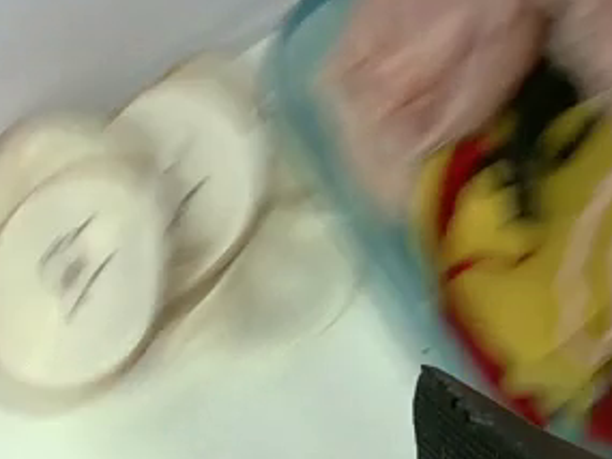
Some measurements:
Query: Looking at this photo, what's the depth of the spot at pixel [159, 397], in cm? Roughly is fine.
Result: 50cm
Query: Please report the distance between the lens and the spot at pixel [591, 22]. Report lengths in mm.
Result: 387mm
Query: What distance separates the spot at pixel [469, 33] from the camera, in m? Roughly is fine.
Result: 0.43m
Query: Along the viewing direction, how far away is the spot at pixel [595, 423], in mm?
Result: 414mm
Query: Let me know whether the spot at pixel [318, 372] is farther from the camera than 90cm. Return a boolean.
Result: false
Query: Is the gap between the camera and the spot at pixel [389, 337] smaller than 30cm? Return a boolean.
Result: false
